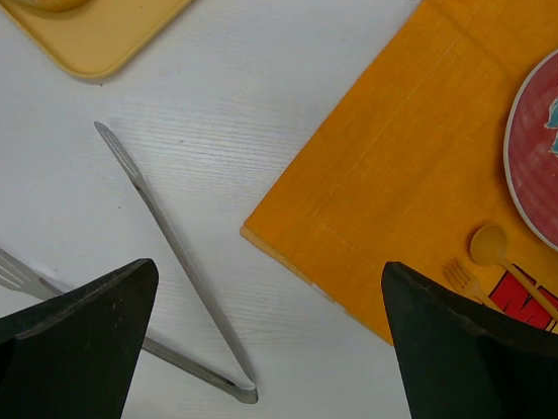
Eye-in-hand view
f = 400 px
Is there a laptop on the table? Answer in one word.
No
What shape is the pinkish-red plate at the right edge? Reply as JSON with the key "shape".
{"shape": "round"}
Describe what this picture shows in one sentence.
Seen from above between two black gripper fingers, a white table holds metal tongs, part of a yellow tray, and an orange cloth with a reddish plate and a wooden spoon and fork on it.
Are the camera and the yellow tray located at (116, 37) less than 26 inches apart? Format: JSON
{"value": true}
